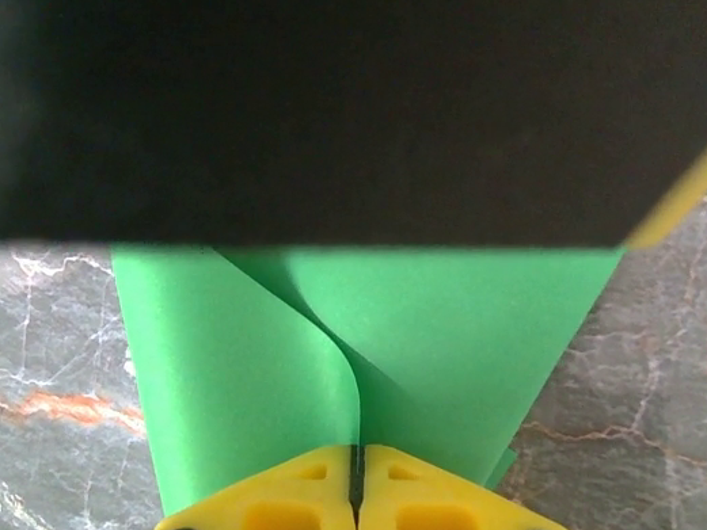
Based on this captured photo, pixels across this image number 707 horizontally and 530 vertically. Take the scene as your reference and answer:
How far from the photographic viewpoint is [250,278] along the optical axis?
9.9 centimetres

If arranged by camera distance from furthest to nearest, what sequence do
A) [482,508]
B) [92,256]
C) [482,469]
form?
1. [92,256]
2. [482,469]
3. [482,508]

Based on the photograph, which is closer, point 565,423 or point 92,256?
point 565,423

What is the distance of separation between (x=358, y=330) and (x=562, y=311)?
3.4cm

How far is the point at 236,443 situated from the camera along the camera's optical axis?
0.10 metres

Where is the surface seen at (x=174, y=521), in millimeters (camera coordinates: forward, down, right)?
(65, 32, -22)

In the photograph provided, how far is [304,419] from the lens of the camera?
95 mm

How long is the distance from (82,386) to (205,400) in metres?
0.03

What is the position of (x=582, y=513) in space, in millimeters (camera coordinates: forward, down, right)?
(85, 41, 38)

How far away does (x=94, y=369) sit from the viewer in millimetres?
110

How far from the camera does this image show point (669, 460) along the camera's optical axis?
8.2 centimetres

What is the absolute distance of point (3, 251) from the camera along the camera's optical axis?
0.382 feet

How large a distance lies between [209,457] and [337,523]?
41 millimetres

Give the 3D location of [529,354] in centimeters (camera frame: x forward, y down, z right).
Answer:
(8.5, 1.5, 2.9)

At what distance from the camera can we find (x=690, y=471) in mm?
81

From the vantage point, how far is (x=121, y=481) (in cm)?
10.9

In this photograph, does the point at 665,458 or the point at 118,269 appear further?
the point at 118,269

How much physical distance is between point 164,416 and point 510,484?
0.06 meters

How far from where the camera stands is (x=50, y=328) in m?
0.11

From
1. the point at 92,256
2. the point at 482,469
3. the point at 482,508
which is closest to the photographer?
the point at 482,508
